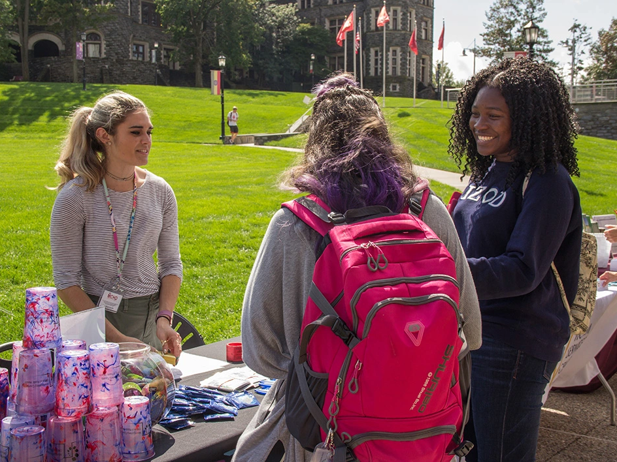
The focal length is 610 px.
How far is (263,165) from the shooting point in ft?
61.9

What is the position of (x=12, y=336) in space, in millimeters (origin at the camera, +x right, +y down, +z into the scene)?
(-2663, 950, 5486)

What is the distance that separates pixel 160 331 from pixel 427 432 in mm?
1837

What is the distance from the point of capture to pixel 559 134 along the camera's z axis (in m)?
2.60

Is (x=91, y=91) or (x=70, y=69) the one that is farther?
(x=70, y=69)

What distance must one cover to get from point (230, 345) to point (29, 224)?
768 centimetres

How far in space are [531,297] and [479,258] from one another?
30cm

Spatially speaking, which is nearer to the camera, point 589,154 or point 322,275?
point 322,275

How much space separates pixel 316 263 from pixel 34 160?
20.1m

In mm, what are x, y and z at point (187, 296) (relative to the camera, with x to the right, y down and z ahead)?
(-1375, 749, 6968)

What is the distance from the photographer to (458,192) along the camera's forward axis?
2911 mm

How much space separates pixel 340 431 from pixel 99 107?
2157mm

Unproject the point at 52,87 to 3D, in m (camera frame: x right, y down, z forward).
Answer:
(-16.56, -9.33, 39.47)

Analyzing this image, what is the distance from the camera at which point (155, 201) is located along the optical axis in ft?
10.5

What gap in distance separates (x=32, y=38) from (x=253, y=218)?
4819 cm

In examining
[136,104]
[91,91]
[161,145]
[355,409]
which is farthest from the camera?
[91,91]

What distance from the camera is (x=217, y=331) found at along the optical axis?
19.8 feet

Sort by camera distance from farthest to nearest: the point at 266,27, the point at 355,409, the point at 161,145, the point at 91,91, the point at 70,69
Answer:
1. the point at 266,27
2. the point at 70,69
3. the point at 91,91
4. the point at 161,145
5. the point at 355,409

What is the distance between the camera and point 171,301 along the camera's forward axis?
126 inches

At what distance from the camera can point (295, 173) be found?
1.78 meters

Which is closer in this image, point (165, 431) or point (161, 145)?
point (165, 431)

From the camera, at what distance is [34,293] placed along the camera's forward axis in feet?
6.13

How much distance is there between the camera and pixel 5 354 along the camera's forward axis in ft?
16.3
